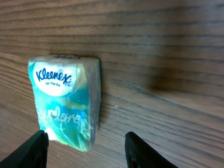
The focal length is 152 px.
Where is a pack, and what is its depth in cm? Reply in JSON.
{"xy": [65, 102], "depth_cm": 11.0}
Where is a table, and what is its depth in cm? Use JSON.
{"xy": [175, 55], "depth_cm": 9.7}
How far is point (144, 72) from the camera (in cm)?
11.0
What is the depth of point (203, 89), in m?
0.097
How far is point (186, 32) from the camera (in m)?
0.091
